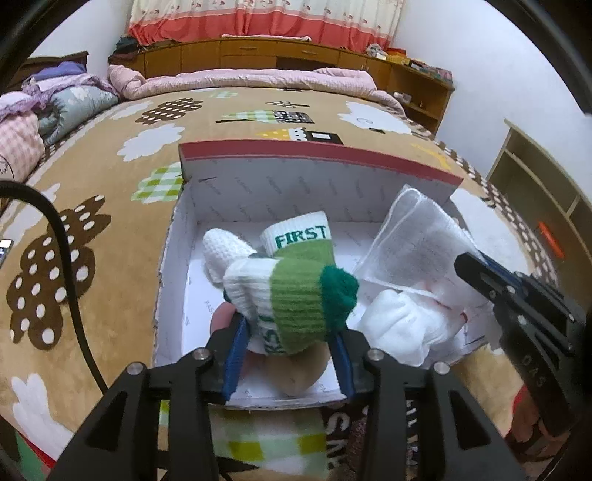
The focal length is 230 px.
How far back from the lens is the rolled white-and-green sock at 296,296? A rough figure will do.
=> 9 cm
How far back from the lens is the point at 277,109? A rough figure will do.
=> 54 cm
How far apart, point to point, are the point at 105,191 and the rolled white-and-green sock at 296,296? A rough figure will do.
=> 37 cm
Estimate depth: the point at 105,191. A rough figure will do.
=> 27 cm
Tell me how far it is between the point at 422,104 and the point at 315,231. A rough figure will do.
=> 233 cm
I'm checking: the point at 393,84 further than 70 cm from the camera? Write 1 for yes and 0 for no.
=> 1
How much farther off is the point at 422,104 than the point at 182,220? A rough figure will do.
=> 136 cm
